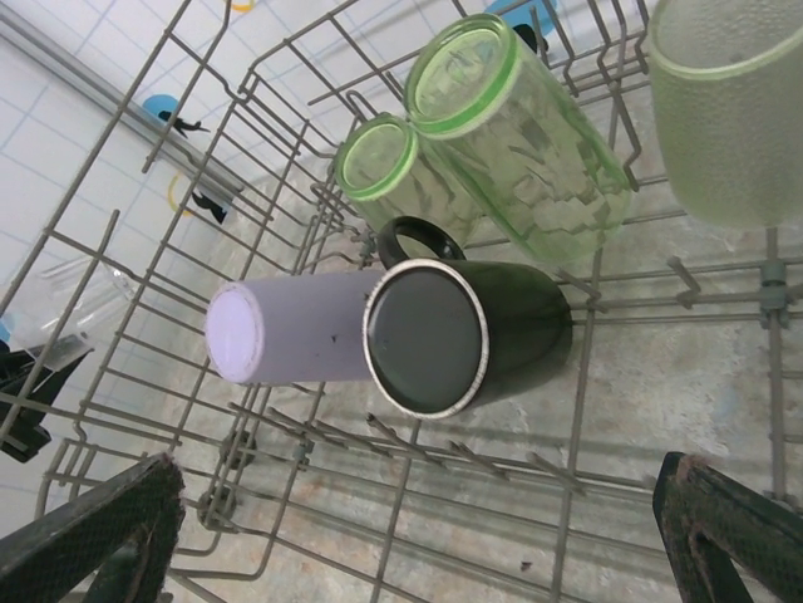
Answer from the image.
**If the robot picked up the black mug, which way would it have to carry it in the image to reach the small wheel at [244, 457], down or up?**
down

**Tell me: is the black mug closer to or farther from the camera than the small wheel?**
closer

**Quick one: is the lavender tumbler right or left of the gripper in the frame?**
left

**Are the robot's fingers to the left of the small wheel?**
nope

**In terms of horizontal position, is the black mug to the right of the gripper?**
yep

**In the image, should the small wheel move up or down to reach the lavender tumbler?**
up

